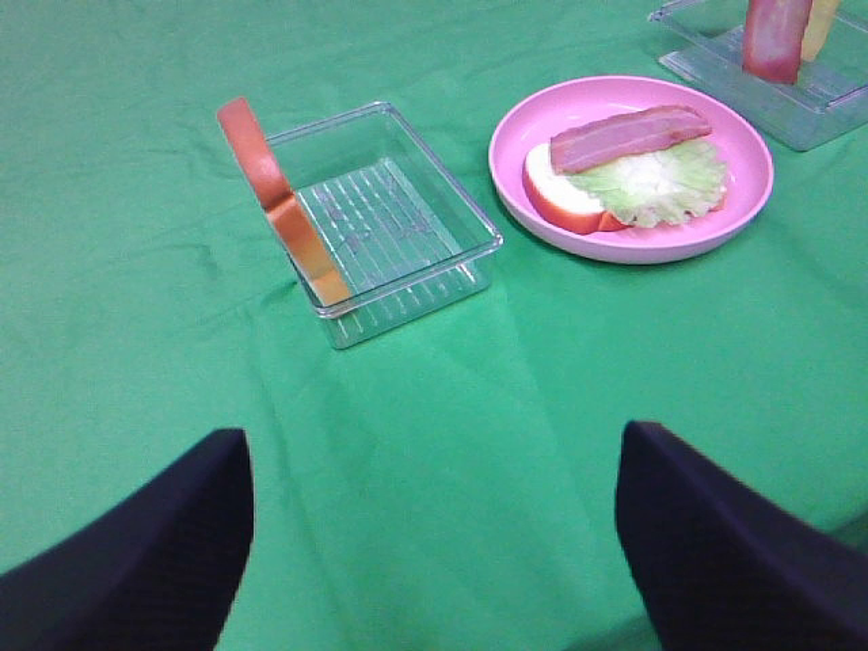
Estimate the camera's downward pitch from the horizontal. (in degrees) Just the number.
51
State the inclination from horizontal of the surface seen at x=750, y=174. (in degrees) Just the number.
42
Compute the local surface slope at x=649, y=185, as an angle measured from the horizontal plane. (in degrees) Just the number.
3
